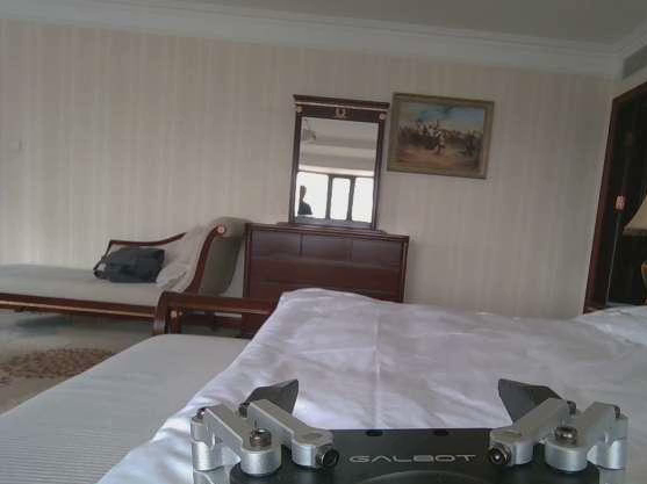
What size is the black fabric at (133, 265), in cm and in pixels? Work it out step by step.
Real size ≈ 48.0 cm
Endpoints: (96, 265), (162, 265)
Size in the image = 162 - 96 = 66 px
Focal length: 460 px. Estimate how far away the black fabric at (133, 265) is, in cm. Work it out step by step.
Distance = focal length · real size / size in the image = 460 · 48.0 / 66 = 334.5 cm
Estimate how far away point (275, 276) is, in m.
3.26
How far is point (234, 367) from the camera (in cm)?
86.1
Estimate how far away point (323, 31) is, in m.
3.54
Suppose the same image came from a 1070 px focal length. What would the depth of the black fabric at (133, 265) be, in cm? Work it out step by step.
Distance = focal length · real size / size in the image = 1070 · 48.0 / 66 = 778.2 cm
